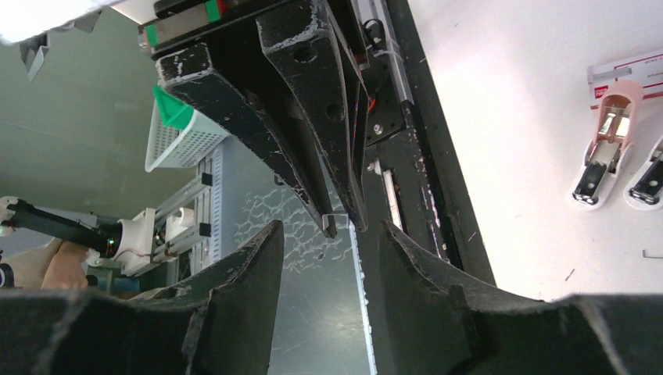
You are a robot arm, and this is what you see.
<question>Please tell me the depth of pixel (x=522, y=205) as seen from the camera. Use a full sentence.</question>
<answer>The camera sees pixel (x=522, y=205) at a depth of 33.3 cm.</answer>
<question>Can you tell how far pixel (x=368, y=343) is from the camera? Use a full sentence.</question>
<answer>The distance from the camera to pixel (x=368, y=343) is 40.8 cm.</answer>
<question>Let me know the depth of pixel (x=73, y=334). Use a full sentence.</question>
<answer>The picture puts pixel (x=73, y=334) at a depth of 3.2 cm.</answer>
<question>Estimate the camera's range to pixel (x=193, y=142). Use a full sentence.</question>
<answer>The distance from the camera to pixel (x=193, y=142) is 73.2 cm.</answer>
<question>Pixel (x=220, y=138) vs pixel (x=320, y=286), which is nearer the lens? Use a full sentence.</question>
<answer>The nearer to the camera, of pixel (x=220, y=138) and pixel (x=320, y=286), is pixel (x=320, y=286).</answer>
